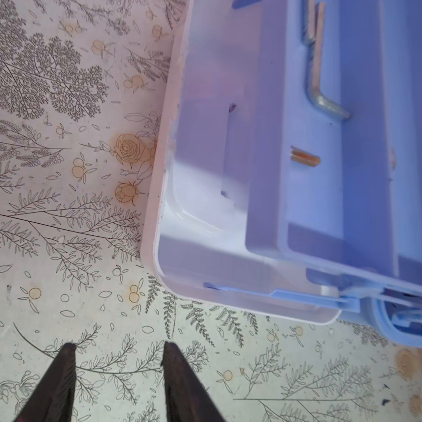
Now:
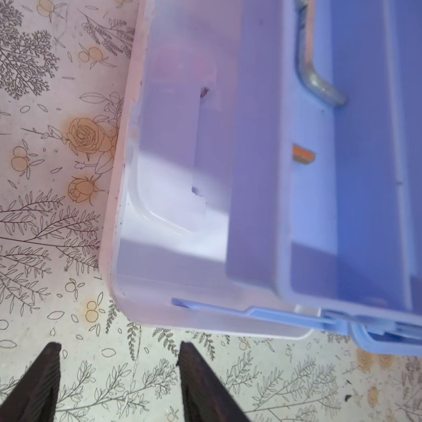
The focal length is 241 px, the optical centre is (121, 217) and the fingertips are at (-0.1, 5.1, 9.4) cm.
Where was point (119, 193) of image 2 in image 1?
[160, 192]
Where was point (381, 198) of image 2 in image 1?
[377, 192]
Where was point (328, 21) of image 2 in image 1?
[337, 52]
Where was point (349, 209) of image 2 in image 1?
[352, 202]
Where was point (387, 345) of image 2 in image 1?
[415, 338]
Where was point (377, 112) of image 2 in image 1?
[375, 124]
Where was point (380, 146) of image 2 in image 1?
[377, 151]
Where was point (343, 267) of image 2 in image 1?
[347, 248]
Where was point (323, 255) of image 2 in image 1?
[328, 238]
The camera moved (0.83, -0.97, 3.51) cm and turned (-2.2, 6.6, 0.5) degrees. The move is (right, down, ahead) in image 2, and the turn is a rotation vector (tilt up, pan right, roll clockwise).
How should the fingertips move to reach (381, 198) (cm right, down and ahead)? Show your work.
In image 1: (377, 192)
Lens distortion: small
Without the rotation = (377, 192) rotated by (2.2, -6.6, -0.5) degrees = (325, 184)
Shift in x = 325 - 381 = -56 px
Pixels from centre = 325 - 121 = 204 px
Depth = (focal length * move right - pixels from centre * move ahead) / shift = (241 * 0.83 - 204 * 3.51) / (-56) = (200.03 - 716.04) / (-56) = -516.01 / (-56) = 9.2 cm
Right of the camera = (x - centre x) * depth / focal length = (381 - 121) * 9.2 / 241 = 9.9 cm
Down from the camera = (y - centre y) * depth / focal length = (198 - 217) * 9.2 / 241 = -0.7 cm
Offset = (right, down, depth) - fingertips = (9.9, -0.7, 9.2) - (-0.1, 5.1, 9.4) = (10.0, -5.8, -0.2) cm
If I closed now, would that point be between the fingertips? no
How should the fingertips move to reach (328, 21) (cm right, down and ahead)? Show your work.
In image 1: (337, 52)
Lens distortion: small
Without the rotation = (337, 52) rotated by (2.2, -6.6, -0.5) degrees = (295, 52)
Shift in x = 295 - 328 = -33 px
Pixels from centre = 295 - 121 = 174 px
Depth = (focal length * move right - pixels from centre * move ahead) / shift = (241 * 0.83 - 174 * 3.51) / (-33) = (200.03 - 610.74) / (-33) = -410.71 / (-33) = 12.4 cm
Right of the camera ~ 10.6 cm
Down from the camera ~ -9.4 cm
Offset = (right, down, depth) - fingertips = (10.6, -9.4, 12.4) - (-0.1, 5.1, 9.4) = (10.7, -14.5, 3.0) cm
If I closed now, would that point be between the fingertips? no
